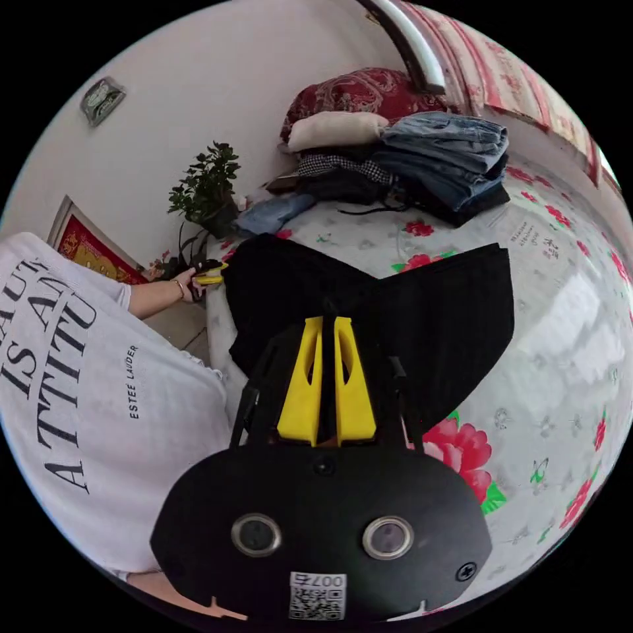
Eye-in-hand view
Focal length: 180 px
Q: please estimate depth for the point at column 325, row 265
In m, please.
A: 0.584
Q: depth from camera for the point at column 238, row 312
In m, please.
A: 0.612
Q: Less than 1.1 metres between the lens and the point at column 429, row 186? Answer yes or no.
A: Yes
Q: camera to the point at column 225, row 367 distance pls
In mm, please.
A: 529
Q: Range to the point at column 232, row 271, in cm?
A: 75.5
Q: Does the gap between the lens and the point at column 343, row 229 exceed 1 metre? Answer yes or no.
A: No
